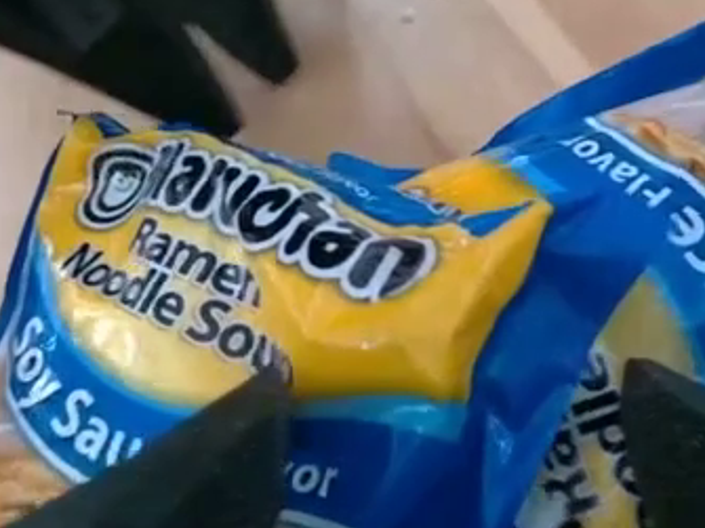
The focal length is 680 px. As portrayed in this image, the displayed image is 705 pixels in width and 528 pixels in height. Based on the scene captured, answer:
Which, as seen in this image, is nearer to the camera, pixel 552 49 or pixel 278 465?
pixel 278 465

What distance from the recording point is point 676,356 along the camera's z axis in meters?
0.101

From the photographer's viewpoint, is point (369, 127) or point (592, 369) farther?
point (369, 127)

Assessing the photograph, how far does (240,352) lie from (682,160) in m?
0.080

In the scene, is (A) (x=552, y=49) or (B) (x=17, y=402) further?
(A) (x=552, y=49)

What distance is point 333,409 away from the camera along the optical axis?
4.11 inches

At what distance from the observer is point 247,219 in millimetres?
120

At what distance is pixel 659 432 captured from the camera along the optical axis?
0.301ft

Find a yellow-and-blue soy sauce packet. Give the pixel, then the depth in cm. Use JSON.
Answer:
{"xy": [289, 291], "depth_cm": 11.0}

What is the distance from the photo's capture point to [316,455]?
4.07 inches

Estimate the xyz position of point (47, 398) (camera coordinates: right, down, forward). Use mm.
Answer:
(-55, 25, 126)

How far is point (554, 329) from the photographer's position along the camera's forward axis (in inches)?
4.13

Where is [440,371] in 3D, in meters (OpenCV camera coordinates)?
(0.013, 0.016, 0.099)

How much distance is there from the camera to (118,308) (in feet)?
0.413

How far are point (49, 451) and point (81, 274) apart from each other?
0.033 meters

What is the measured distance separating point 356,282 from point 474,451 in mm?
31

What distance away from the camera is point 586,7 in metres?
0.188

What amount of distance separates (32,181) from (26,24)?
84mm
